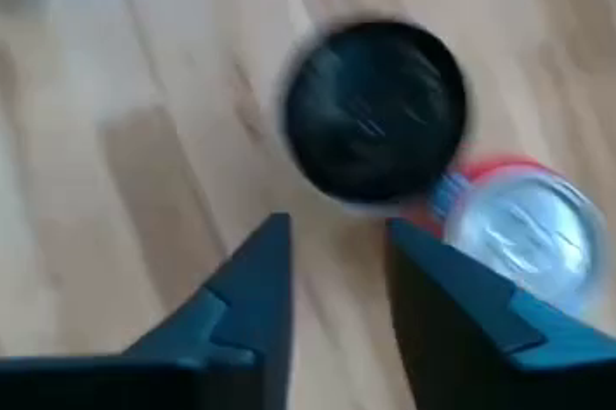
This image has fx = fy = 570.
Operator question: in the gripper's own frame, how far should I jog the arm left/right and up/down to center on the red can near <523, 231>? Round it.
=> Move 7 centimeters right and 4 centimeters down.
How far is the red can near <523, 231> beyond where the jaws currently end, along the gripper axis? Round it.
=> 7 centimeters ahead.
